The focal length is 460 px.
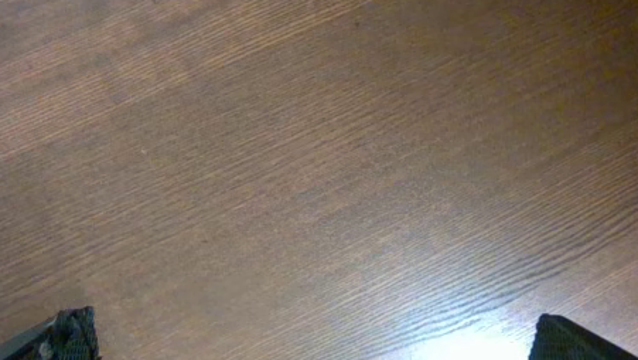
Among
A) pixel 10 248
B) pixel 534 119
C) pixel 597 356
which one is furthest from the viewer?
pixel 534 119

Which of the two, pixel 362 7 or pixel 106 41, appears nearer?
pixel 106 41

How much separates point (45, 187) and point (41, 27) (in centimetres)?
12.4

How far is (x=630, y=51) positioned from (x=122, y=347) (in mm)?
490

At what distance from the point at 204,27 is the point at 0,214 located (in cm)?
20.8

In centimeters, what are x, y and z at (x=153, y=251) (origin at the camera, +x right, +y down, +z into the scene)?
(-12.5, 5.4, 34.6)

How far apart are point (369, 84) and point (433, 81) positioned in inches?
2.14

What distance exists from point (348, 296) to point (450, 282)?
0.084 metres

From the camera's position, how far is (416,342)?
368mm

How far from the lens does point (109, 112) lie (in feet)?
1.140

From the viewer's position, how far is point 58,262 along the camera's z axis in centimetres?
33.7

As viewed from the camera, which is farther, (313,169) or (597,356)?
(313,169)

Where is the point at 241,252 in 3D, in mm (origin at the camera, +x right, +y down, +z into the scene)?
(-60, 56, 354)

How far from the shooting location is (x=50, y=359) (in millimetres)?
79

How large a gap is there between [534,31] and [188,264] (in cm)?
34.8

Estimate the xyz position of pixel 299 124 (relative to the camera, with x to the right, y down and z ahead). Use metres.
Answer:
(-0.016, -0.045, 0.366)

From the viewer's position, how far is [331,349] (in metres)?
0.359

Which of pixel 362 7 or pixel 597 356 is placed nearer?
pixel 597 356

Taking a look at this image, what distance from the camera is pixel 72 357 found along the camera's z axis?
87 mm

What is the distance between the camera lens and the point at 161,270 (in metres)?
0.346

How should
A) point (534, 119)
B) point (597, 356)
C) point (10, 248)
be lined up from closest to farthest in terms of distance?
point (597, 356)
point (10, 248)
point (534, 119)

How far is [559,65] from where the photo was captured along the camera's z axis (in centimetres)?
39.8

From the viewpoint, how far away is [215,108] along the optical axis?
35.8 centimetres
